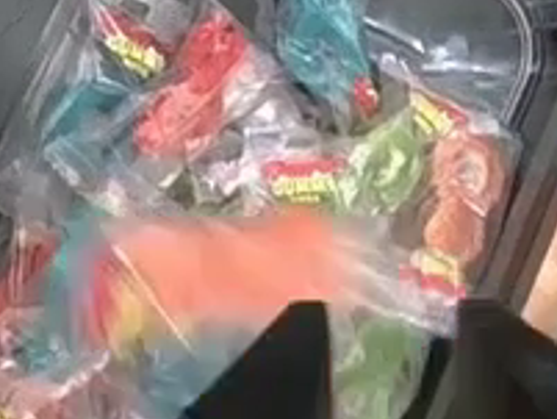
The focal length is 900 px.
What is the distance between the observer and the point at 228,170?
0.805 feet

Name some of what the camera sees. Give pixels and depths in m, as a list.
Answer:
- blurred orange sweet [231,287]: 0.248 m

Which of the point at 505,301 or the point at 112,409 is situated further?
the point at 505,301

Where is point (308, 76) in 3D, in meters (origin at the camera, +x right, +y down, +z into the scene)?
(0.009, -0.038, 0.257)

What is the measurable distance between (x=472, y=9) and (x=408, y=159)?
6.0 cm

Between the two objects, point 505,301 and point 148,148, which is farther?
point 505,301

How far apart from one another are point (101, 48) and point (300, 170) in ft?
0.212

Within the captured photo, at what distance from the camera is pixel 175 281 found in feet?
0.797

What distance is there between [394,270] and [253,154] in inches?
2.28

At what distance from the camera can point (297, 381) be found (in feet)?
0.271

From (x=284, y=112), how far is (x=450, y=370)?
0.332 ft

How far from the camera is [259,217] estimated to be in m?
0.248

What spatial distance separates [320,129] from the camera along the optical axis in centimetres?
25.3

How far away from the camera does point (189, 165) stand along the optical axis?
0.803 feet

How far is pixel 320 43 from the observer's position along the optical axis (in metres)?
0.259

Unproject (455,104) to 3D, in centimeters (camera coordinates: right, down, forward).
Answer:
(5.5, -3.3, 28.0)

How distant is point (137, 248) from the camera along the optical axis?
23.9 cm
